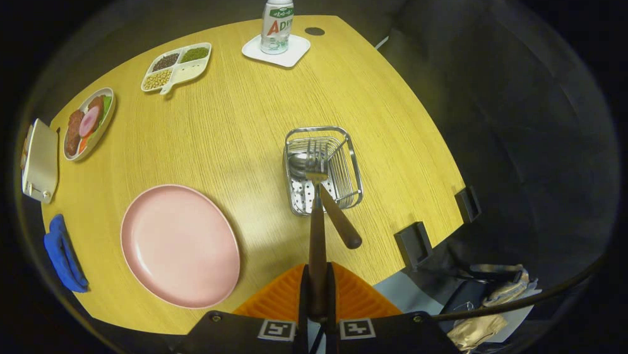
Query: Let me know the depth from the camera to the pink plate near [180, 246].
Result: Approx. 22.9 centimeters.
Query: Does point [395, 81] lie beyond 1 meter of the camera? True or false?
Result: False.
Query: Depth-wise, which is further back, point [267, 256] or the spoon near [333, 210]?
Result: Point [267, 256].
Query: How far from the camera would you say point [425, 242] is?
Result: Approx. 29.2 centimeters.
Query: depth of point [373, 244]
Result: Approx. 29.9 centimeters.
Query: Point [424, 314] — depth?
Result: Approx. 5.8 centimeters.
